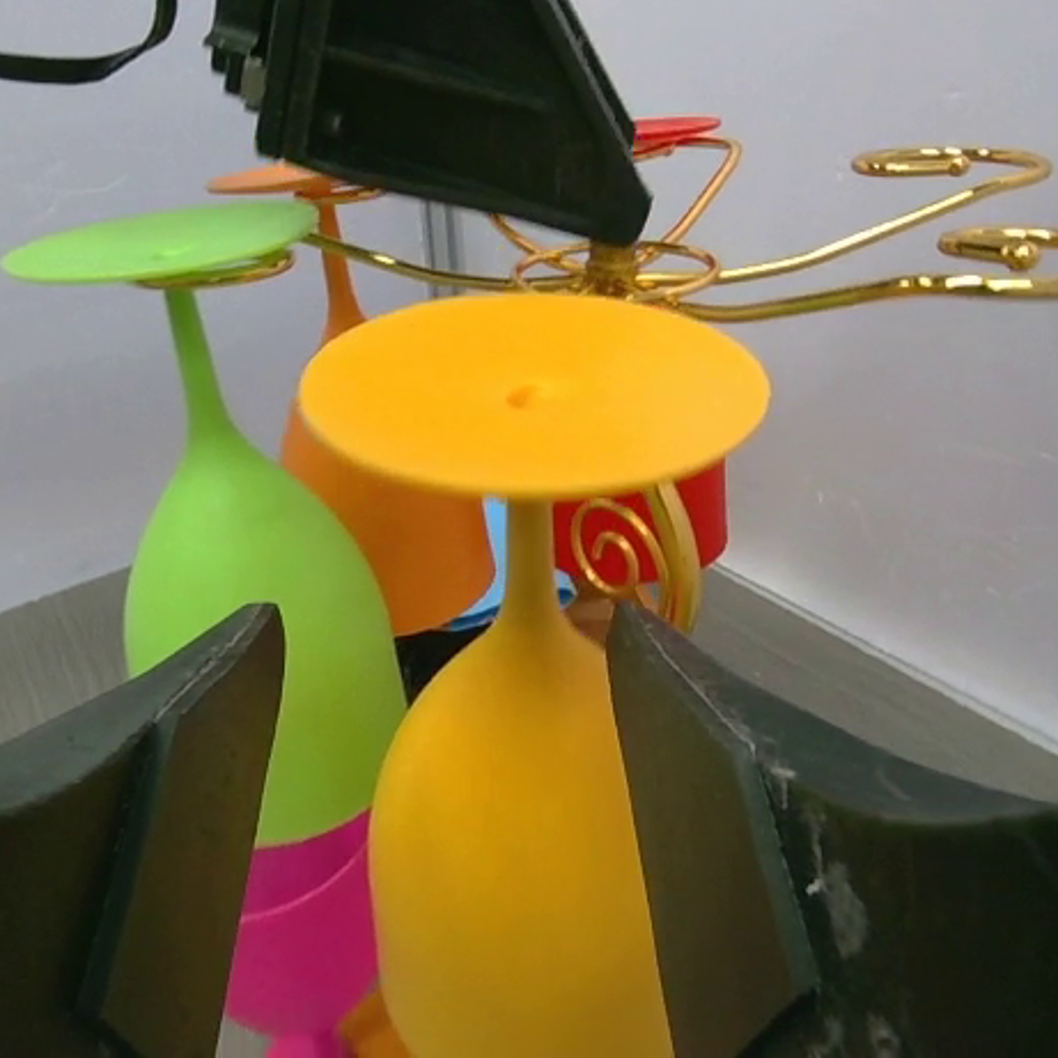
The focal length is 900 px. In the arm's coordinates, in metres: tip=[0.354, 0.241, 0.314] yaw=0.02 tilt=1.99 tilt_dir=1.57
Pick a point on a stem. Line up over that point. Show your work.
Stem: pixel (209, 425)
Where the gripper would land: (442, 625)
Offset right in the picture ≈ -0.064 m
Offset up in the picture ≈ 0.104 m
Picture right, in the arm's axes = (cos(yaw), sin(yaw)) = (cos(0.02), sin(0.02)) = (1.000, 0.020)
Picture up, in the arm's axes = (-sin(yaw), cos(yaw)) = (-0.020, 1.000)
Move = offset right * picture right + offset up * picture up = -0.064 * (1.000, 0.020) + 0.104 * (-0.020, 1.000) = (-0.066, 0.103) m
New position = tip + move = (0.354, 0.241) + (-0.066, 0.103) = (0.288, 0.344) m
Distance to move = sqrt((-0.066)^2 + 0.103^2) = 0.122 m
Lined up before the move (within 0.02 m)? 0.122 >= 0.02, so no
